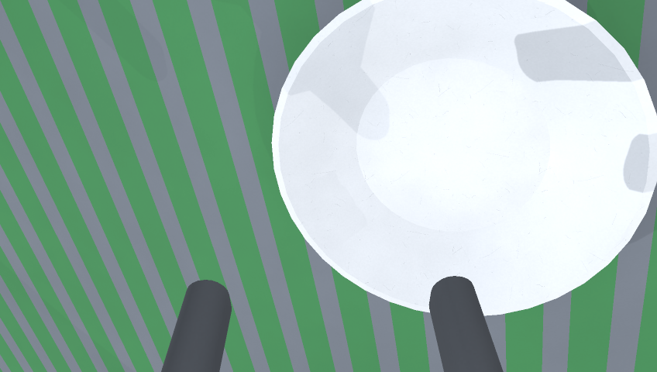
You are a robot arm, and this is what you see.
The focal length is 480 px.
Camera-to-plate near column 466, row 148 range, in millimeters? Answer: That's 198 mm.
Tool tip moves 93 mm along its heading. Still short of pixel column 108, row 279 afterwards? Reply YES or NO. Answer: YES
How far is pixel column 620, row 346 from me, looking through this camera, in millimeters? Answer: It's roughly 226 mm from the lens.
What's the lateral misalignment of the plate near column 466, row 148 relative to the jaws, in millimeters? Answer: Close to 57 mm to the right.
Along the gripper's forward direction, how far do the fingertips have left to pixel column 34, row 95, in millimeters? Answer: Something like 133 mm.
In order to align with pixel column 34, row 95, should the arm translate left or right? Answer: It's left for pixel column 34, row 95.
